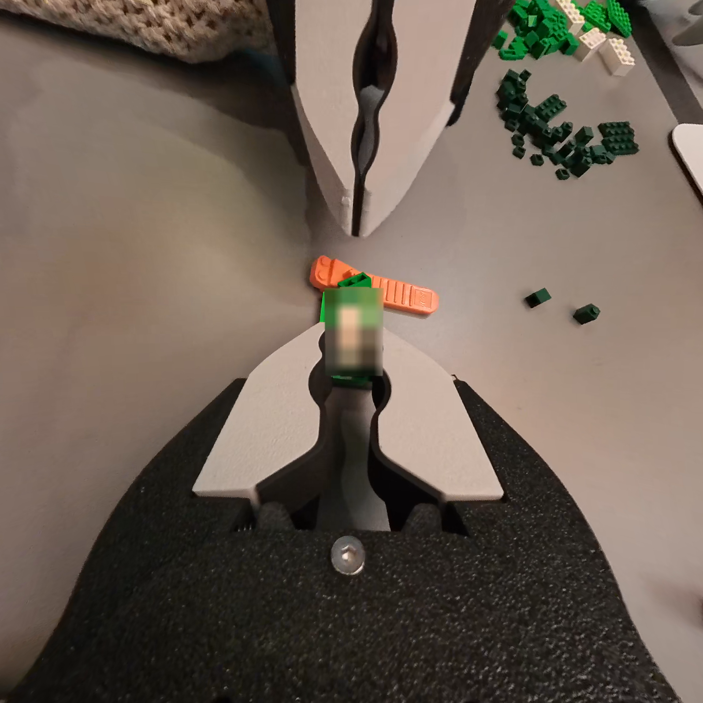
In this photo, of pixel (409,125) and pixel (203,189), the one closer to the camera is pixel (409,125).
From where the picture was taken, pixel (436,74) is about 10 cm away.
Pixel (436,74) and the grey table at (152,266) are 15 cm apart.
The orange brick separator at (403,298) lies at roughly 16 cm from the camera.
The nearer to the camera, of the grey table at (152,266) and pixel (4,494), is pixel (4,494).
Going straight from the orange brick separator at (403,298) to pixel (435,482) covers 12 cm.
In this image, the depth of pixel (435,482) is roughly 6 cm.
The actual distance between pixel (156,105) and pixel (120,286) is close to 12 cm.
